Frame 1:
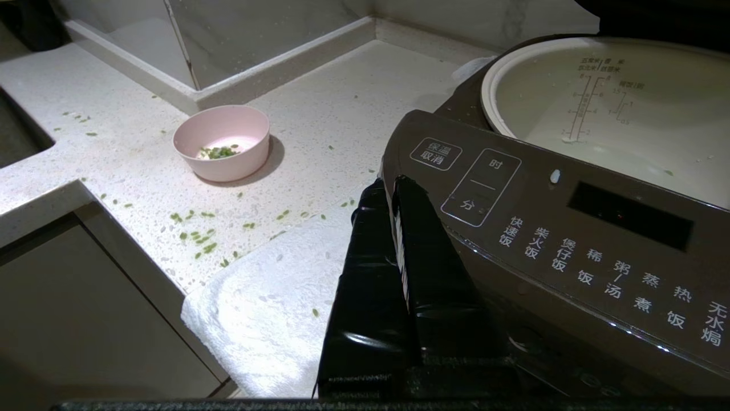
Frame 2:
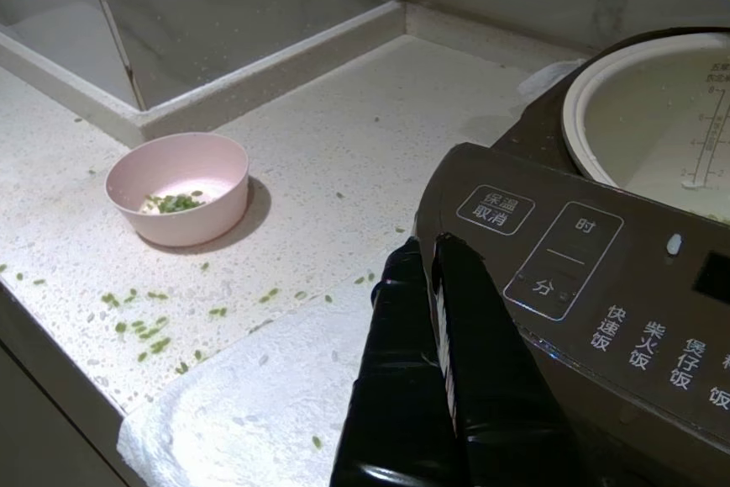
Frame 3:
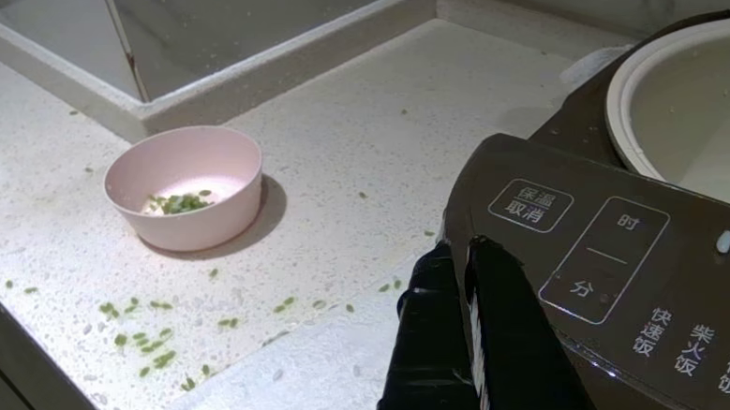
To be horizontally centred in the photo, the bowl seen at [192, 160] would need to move right.
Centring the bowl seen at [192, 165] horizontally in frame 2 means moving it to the right.
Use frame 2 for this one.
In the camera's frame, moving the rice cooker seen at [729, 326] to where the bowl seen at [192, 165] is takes 27.5 cm left, 12.0 cm up and 36.1 cm forward.
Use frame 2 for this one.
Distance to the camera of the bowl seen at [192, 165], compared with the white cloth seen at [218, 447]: farther.
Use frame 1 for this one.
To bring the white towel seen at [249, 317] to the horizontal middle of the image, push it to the right.
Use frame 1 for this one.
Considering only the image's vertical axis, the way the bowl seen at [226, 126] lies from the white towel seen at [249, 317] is up.
